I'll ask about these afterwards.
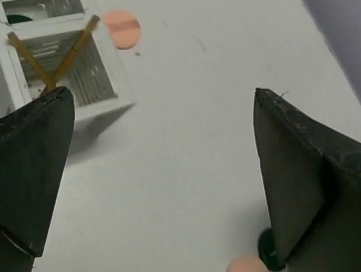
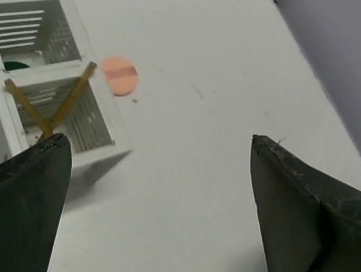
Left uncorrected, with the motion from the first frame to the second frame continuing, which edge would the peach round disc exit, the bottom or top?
bottom
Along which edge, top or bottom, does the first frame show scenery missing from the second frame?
bottom
